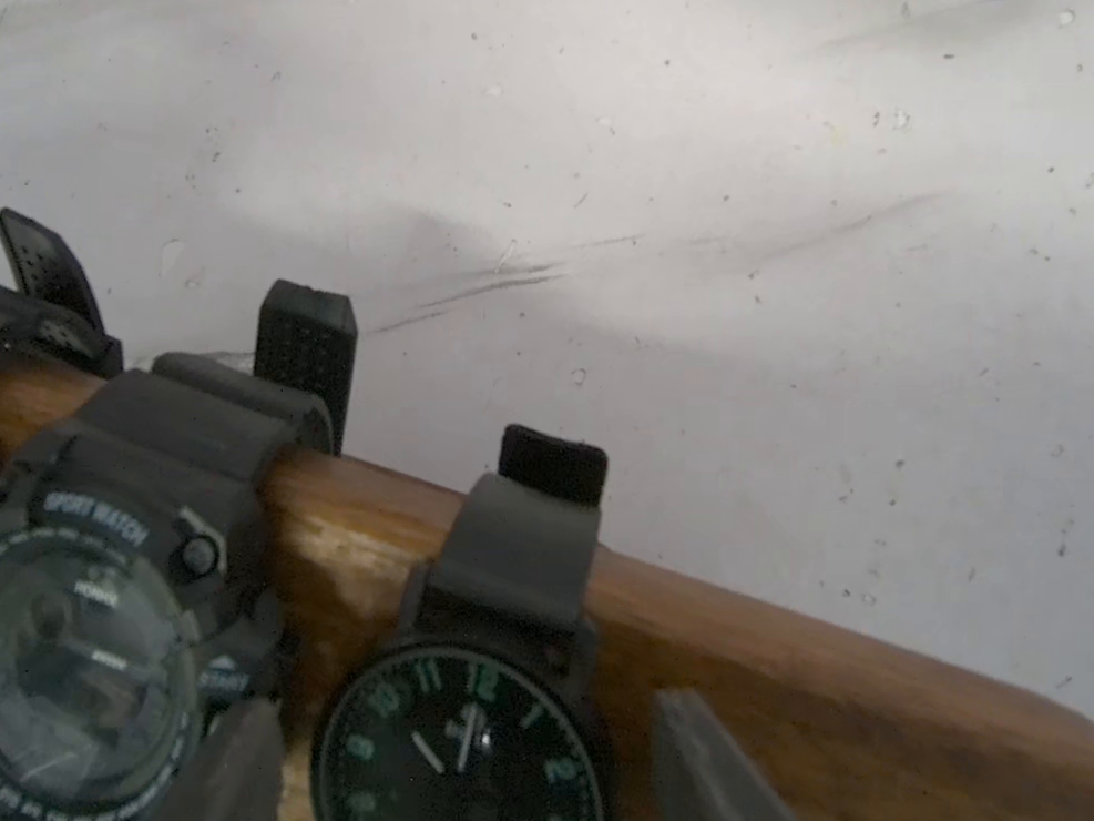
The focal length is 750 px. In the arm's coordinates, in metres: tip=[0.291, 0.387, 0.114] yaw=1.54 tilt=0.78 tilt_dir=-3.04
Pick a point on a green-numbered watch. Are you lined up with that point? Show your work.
Green-numbered watch: at (468, 790)
Spot straight below the gripper: (461, 738)
Offset right in the image ≈ 0.000 m
Offset up in the image ≈ -0.006 m
Image right, in the arm's axes = (cos(yaw), sin(yaw)) = (cos(1.54), sin(1.54)) = (0.031, 1.000)
Image up, in the arm's axes = (-sin(yaw), cos(yaw)) = (-1.000, 0.031)
Move = offset right * image right + offset up * image up = 0.000 * (0.031, 1.000) + (-0.006) * (-1.000, 0.031) = (0.006, 0.000) m
Goal = tip + move = (0.291, 0.387) + (0.006, 0.000) = (0.297, 0.387) m
Length of the move = sqrt(0.006^2 + 0.000^2) = 0.006 m
Lined up (within 0.02 m)? 0.006 < 0.02, so yes
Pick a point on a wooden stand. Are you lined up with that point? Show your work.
Wooden stand: at (845, 735)
Spot straight below the gripper: (461, 738)
Offset right in the image ≈ 0.048 m
Offset up in the image ≈ 0.000 m
Image right, in the arm's axes = (cos(yaw), sin(yaw)) = (cos(1.54), sin(1.54)) = (0.031, 1.000)
Image up, in the arm's axes = (-sin(yaw), cos(yaw)) = (-1.000, 0.031)
Move = offset right * image right + offset up * image up = 0.048 * (0.031, 1.000) + 0.000 * (-1.000, 0.031) = (0.001, 0.048) m
Goal = tip + move = (0.291, 0.387) + (0.001, 0.048) = (0.292, 0.435) m
Length of the move = sqrt(0.001^2 + 0.048^2) = 0.048 m
Lined up (within 0.02 m)? 0.048 >= 0.02, so no
